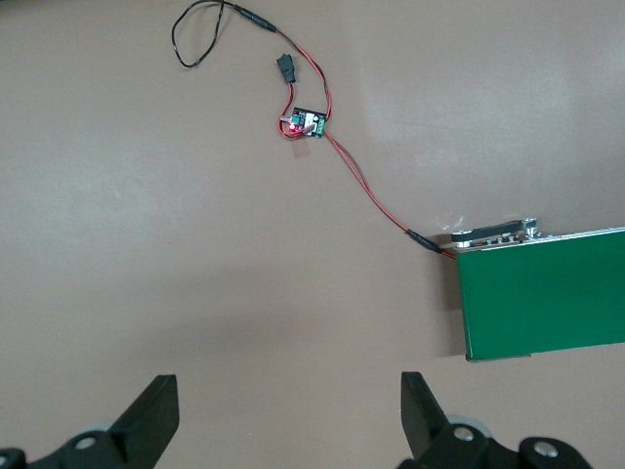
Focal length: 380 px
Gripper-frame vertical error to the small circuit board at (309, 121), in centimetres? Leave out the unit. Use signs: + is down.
-19.7

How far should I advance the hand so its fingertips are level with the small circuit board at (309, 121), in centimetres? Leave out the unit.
40.0

